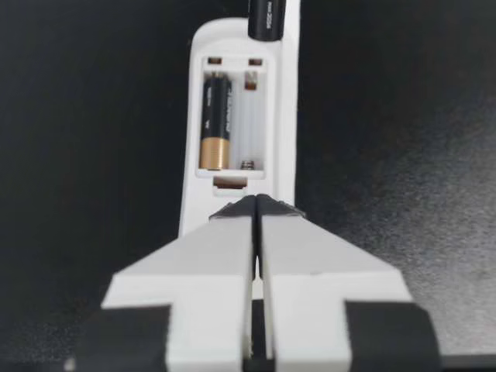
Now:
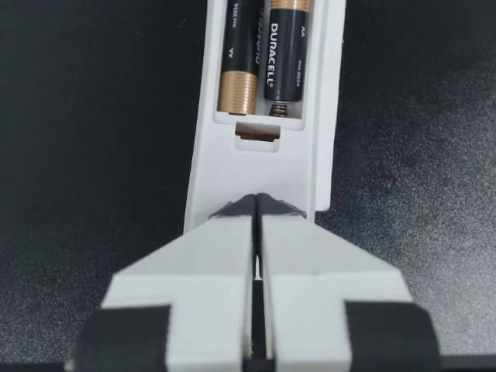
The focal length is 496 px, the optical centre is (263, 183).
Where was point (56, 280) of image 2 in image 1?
[76, 310]
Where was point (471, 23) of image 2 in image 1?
[397, 89]
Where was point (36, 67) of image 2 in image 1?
[58, 142]
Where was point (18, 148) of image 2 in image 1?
[45, 206]
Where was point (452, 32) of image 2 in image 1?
[382, 96]
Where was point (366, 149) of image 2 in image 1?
[320, 192]
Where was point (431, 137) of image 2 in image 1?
[371, 179]
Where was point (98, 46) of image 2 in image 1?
[106, 124]
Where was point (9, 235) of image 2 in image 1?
[38, 276]
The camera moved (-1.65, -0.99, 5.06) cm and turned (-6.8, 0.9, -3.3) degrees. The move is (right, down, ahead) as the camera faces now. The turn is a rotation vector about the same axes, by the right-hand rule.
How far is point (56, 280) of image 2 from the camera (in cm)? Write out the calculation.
In image 1: (76, 310)
Lens distortion: small
With the camera's turn undone = (76, 310) rotated by (6.8, -0.9, 3.3) degrees = (66, 239)
Disparity in y = 239 − 280 = -41 px
Pixels from centre = 239 − 183 = 56 px
Depth = (focal length × move down − pixels from centre × move ahead) ÷ disparity = (496 × (-0.99) − 56 × 5.06) ÷ (-41) = (-491.04 − 283.36) ÷ (-41) = -774.4 ÷ (-41) = 18.9 cm
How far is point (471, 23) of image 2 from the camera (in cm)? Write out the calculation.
In image 1: (397, 89)
Lens distortion: small
With the camera's turn undone = (397, 89) rotated by (6.8, -0.9, 3.3) degrees = (399, 35)
Disparity in x = 399 − 471 = -72 px
Pixels from centre = 399 − 263 = 136 px
Depth = (focal length × move right − pixels from centre × move ahead) ÷ disparity = (496 × (-1.65) − 136 × 5.06) ÷ (-72) = (-818.4 − 688.16) ÷ (-72) = -1506.56 ÷ (-72) = 20.9 cm
